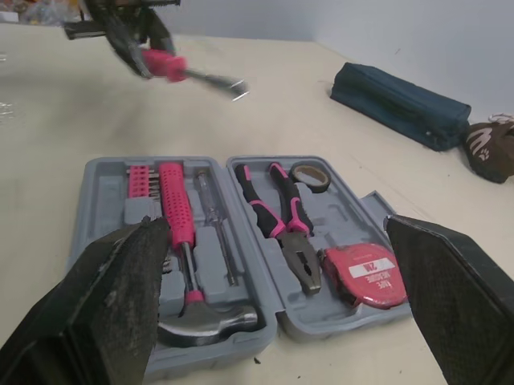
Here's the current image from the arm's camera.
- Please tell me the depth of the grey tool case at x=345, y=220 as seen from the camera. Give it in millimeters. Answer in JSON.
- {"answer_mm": 291}
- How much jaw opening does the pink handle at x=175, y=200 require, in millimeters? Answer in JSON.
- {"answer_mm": 21}
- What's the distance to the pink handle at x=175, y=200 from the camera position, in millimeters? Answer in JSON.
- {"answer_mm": 253}
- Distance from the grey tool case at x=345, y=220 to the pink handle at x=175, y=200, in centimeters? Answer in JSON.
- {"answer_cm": 15.3}
